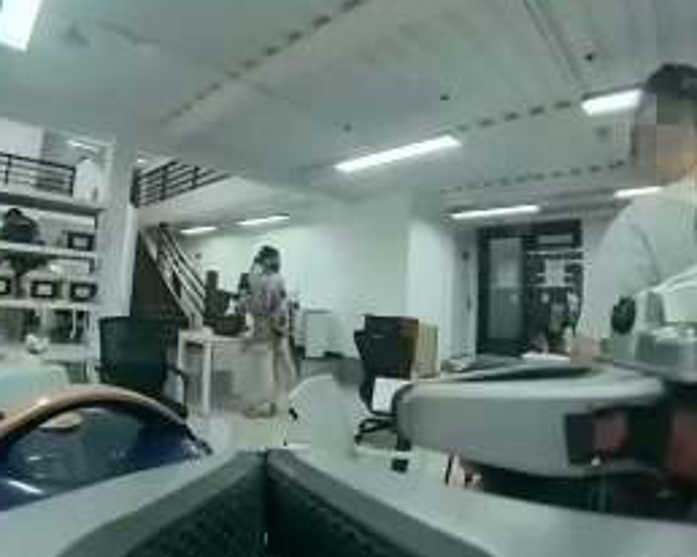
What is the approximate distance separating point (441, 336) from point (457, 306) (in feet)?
1.531

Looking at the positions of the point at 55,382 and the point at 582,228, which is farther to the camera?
the point at 582,228

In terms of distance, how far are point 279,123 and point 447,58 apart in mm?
1666

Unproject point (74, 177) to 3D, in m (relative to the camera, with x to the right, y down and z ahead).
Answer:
(-5.523, -2.080, 6.937)

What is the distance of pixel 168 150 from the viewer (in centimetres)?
359.9

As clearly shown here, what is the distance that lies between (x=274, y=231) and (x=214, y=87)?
2747 millimetres

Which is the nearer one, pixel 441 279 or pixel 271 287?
pixel 271 287

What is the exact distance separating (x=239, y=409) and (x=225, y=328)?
786 mm

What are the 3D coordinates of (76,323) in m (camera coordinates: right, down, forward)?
(-3.842, 0.686, 4.989)

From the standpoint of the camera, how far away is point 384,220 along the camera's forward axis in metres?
4.961

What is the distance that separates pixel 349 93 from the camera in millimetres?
3109

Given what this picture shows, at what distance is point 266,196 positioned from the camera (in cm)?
496.6

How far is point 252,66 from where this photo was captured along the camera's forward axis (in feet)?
8.666

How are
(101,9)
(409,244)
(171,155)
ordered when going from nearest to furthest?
(101,9)
(171,155)
(409,244)

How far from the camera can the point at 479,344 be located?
5.704m

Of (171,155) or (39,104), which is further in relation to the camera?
(171,155)

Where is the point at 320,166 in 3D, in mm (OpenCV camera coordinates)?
(-321, -1361, 4827)

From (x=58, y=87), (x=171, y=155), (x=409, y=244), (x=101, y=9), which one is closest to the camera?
(x=101, y=9)

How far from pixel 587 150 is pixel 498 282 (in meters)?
2.072

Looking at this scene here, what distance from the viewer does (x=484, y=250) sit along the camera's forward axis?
565.2 cm

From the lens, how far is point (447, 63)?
2687 millimetres

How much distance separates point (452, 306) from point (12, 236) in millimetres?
4939

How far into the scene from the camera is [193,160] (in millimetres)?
3824
